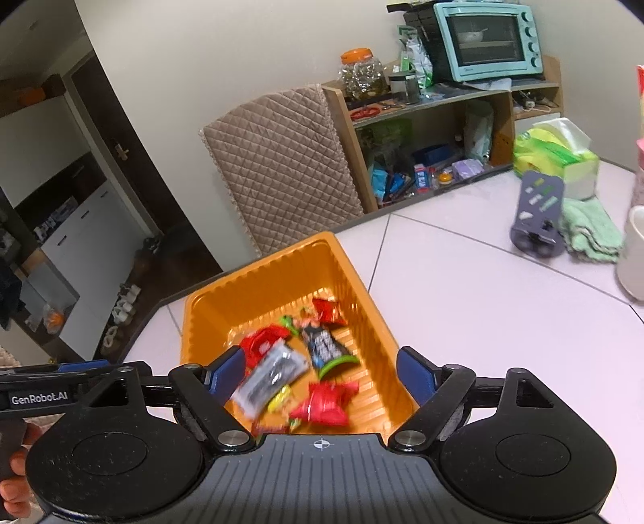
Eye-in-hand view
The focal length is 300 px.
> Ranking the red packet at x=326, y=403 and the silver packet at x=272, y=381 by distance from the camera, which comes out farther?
silver packet
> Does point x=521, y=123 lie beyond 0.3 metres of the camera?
yep
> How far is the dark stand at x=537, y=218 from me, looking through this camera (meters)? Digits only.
0.29
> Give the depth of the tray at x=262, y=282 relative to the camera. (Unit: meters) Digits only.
0.39
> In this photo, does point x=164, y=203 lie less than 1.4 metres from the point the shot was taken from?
nope
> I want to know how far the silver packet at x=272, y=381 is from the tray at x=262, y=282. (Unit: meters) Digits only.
0.14
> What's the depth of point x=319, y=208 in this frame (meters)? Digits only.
1.08
